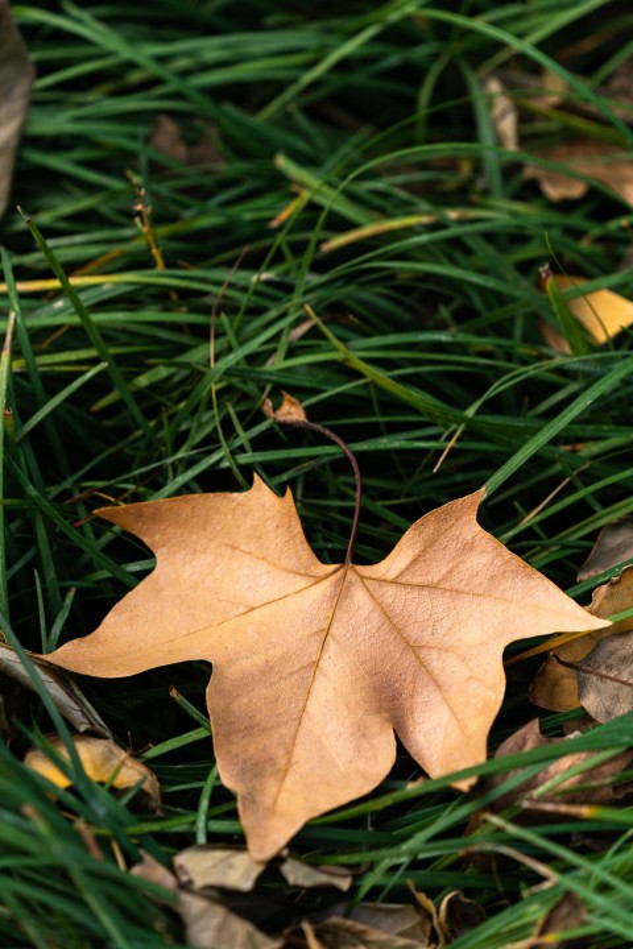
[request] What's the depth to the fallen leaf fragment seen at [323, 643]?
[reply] Around 405 millimetres.
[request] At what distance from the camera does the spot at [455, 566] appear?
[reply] I'd estimate 410 millimetres.
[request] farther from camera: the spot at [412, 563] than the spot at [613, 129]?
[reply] Nope.
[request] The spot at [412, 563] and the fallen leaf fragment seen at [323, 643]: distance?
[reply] roughly 34 millimetres
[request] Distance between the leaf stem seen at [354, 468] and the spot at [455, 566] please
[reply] About 47 millimetres, straight-line.
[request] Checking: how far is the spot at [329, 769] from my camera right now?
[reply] I'd estimate 384 millimetres.
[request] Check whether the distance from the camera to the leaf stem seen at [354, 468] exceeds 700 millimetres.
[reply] Nope.
